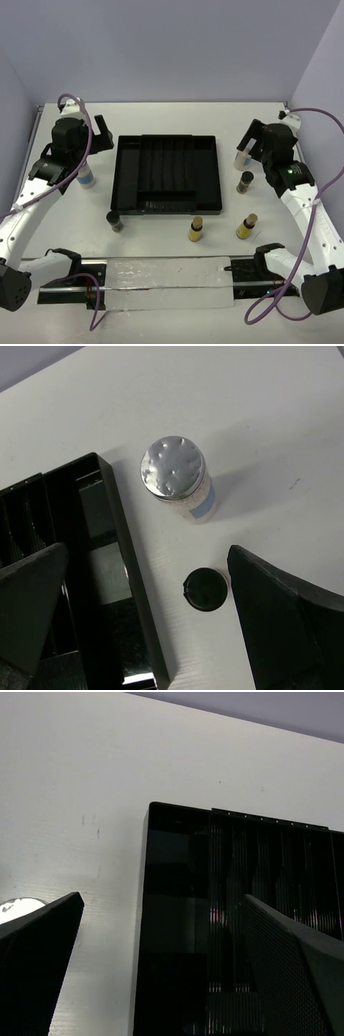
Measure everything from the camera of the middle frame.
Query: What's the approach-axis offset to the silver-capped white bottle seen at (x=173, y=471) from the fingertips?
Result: roughly 10.7 cm
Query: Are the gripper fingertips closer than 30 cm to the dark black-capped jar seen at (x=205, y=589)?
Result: yes
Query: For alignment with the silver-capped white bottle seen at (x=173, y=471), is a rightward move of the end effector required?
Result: yes
